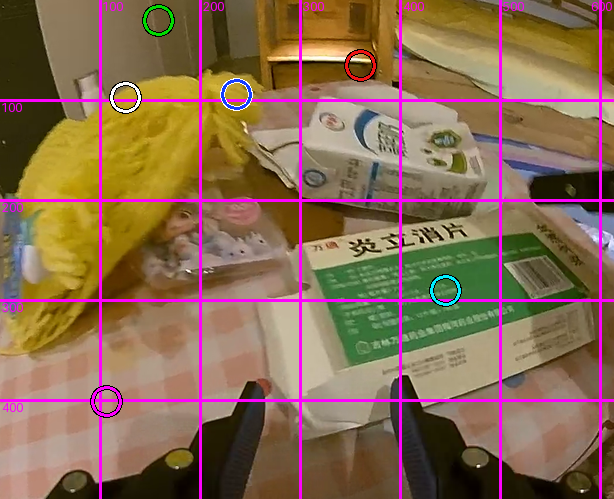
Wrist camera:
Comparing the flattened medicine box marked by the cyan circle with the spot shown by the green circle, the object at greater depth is the spot shown by the green circle.
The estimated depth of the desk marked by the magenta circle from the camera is one hundred forty-one millimetres.
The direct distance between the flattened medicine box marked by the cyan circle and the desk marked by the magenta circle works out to one hundred sixty-seven millimetres.
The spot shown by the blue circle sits one hundred seventy-seven millimetres from the camera.
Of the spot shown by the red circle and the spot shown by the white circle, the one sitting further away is the spot shown by the red circle.
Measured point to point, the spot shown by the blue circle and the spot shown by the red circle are one thousand three hundred thirty-one millimetres apart.
